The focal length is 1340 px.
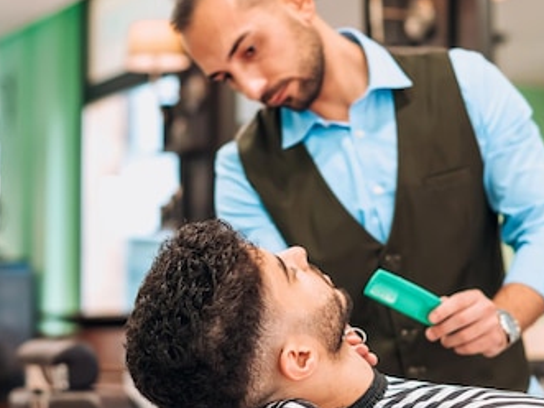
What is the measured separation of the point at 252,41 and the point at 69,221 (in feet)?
19.7

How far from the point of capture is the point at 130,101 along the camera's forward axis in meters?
7.47

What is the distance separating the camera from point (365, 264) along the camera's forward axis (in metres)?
2.20

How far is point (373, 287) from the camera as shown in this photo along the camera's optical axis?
1.79m

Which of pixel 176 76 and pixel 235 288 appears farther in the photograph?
pixel 176 76

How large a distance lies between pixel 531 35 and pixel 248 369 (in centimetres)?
287

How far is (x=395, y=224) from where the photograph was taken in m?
2.22

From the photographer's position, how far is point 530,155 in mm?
2176

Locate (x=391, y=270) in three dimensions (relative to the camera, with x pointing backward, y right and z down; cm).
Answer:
(-219, 20, 11)

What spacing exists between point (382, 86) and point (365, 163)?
133mm

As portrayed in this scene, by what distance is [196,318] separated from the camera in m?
1.50

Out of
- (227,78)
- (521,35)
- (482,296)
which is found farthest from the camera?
(521,35)

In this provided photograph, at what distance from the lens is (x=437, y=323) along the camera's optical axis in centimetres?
186

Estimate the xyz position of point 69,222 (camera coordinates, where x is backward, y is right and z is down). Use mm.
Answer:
(-8064, -1208, 114)

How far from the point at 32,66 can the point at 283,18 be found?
6.57 metres

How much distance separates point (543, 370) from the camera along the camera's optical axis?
4104 millimetres

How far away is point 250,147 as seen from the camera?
238 cm

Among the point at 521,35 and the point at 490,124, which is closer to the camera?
the point at 490,124

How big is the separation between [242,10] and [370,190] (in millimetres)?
367

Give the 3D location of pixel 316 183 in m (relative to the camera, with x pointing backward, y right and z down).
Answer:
(-2.28, 0.08, -0.03)

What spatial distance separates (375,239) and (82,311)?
567cm

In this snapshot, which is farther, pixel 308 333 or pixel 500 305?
pixel 500 305

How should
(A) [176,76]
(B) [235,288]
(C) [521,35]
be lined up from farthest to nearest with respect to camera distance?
(A) [176,76] > (C) [521,35] > (B) [235,288]
